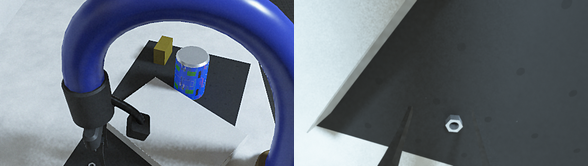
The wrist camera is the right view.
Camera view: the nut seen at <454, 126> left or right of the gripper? Compared with the jaws, the nut seen at <454, 126> is off to the right.
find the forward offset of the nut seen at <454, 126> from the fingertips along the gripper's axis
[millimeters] The fingertips would draw level with the nut seen at <454, 126> after a forward move of 17 mm.
